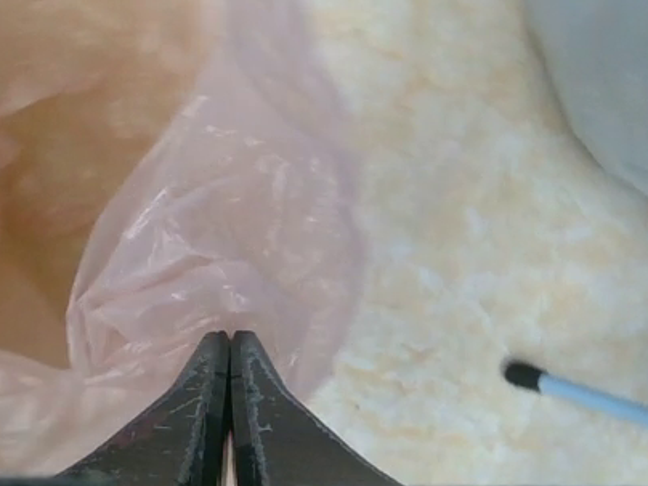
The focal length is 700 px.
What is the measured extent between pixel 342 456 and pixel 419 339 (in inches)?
17.41

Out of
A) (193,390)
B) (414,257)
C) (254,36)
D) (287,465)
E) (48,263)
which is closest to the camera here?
(287,465)

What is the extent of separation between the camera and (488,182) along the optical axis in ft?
1.804

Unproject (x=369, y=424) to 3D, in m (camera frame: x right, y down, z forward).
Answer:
(0.031, 0.129, 0.501)

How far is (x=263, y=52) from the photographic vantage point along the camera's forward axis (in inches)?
10.33

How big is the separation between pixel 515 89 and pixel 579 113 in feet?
0.274

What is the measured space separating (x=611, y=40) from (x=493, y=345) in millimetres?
228

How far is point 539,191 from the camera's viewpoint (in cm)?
56.0

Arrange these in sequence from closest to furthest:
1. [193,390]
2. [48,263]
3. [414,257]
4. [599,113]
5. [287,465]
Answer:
[287,465] < [193,390] < [48,263] < [599,113] < [414,257]

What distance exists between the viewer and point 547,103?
0.572m

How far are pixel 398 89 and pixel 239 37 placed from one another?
0.298m

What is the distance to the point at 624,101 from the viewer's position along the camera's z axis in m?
0.421

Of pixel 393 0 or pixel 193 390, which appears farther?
pixel 393 0

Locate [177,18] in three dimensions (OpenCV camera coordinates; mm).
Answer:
(-60, -91, 277)

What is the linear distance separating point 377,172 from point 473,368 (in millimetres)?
162

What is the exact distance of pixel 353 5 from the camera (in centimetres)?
54.1

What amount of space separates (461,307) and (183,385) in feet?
1.449

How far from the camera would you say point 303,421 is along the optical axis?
94 mm

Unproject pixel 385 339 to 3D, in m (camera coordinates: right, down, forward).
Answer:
(0.043, 0.070, 0.512)

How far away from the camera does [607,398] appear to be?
47.5 cm

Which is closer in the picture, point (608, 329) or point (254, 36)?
point (254, 36)

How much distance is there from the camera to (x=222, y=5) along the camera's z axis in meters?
0.260

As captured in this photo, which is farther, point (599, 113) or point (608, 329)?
point (608, 329)
